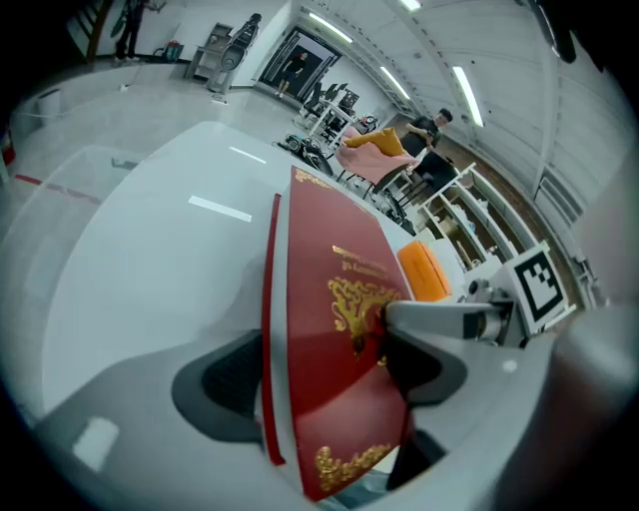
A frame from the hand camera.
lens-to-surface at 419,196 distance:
3295 mm
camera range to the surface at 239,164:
183 mm
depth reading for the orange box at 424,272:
311 mm
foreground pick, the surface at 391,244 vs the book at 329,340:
the book at 329,340
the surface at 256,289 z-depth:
119 mm
